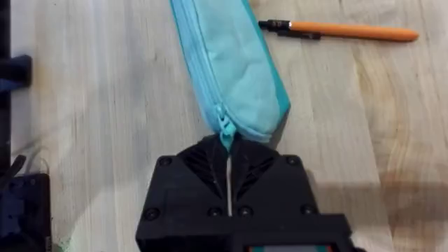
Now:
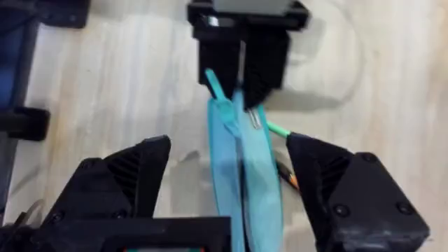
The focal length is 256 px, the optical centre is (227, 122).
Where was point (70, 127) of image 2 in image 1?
[50, 64]
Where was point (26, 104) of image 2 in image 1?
[12, 56]
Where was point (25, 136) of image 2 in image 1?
[12, 83]
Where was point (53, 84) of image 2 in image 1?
[30, 30]
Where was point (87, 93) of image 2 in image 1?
[59, 25]
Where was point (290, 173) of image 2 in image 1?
[289, 21]
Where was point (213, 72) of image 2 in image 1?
out of view
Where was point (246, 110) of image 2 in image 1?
out of view
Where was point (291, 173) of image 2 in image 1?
[290, 21]
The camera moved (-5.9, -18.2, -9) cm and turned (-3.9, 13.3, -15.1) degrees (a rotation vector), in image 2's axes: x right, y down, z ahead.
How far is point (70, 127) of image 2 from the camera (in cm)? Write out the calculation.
Same point in image 1: (50, 64)
Lens distortion: small
Corrected for the turn = (50, 64) rotated by (3.9, -13.3, 15.1) degrees = (-31, -34)
Disparity in y = -34 - 127 = -161 px
Pixels from centre = -34 - 122 = -156 px
Depth = (focal length * move down - pixels from centre * move ahead) / disparity = (256 * (-18.2) - (-156) * (-9)) / (-161) = (-4659.2 - 1404) / (-161) = -6063.2 / (-161) = 37.7 cm
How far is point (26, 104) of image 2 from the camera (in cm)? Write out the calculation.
Same point in image 1: (12, 56)
Lens distortion: small
Corrected for the turn = (12, 56) rotated by (3.9, -13.3, 15.1) degrees = (-88, -64)
Disparity in y = -64 - 104 = -168 px
Pixels from centre = -64 - 122 = -186 px
Depth = (focal length * move down - pixels from centre * move ahead) / disparity = (256 * (-18.2) - (-186) * (-9)) / (-168) = (-4659.2 - 1674) / (-168) = -6333.2 / (-168) = 37.7 cm
